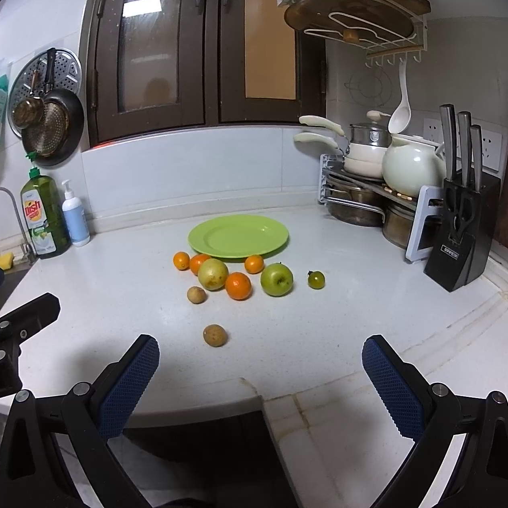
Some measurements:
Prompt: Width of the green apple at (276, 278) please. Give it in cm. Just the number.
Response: 4.9

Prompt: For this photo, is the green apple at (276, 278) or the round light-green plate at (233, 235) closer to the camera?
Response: green apple

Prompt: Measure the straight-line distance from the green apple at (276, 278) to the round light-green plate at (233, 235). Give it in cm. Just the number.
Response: 23.9

